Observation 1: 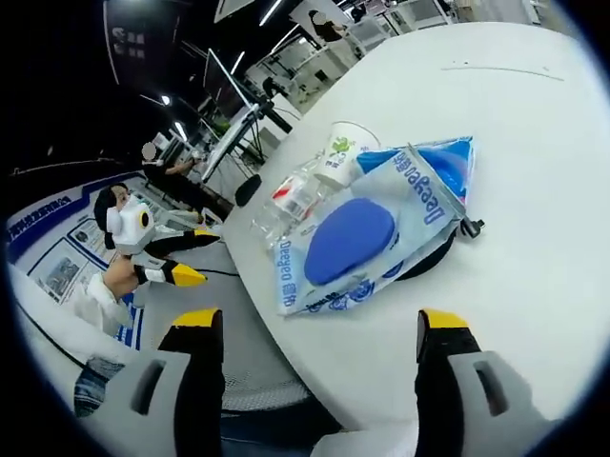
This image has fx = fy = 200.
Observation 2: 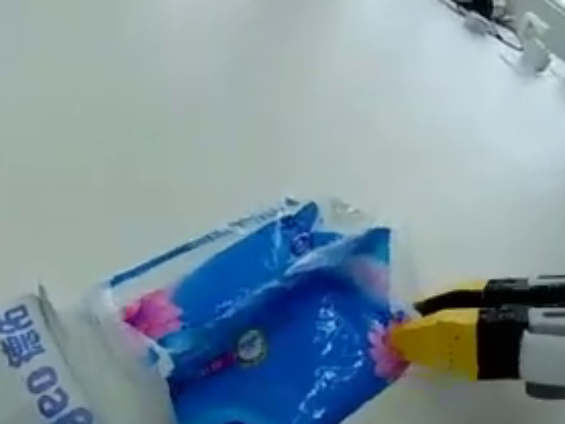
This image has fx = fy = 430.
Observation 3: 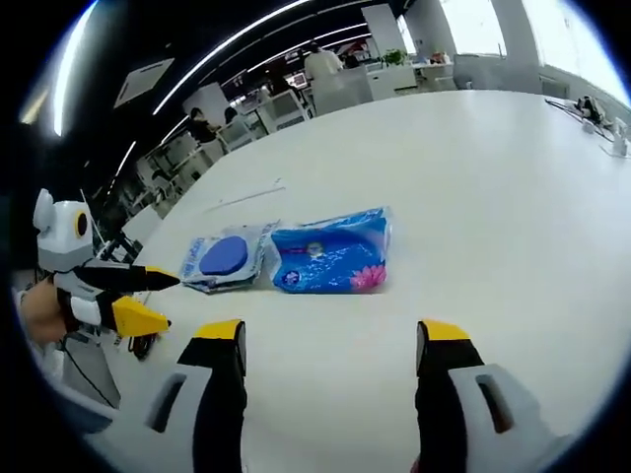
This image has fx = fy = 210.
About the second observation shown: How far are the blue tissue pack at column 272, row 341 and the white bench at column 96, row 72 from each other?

24.1 cm

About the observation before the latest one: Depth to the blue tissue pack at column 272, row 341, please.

17.6 cm

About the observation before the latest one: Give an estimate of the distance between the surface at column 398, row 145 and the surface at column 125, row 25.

26.6 cm

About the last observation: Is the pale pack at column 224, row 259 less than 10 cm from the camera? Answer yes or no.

no

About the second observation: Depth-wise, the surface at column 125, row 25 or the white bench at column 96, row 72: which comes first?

the white bench at column 96, row 72

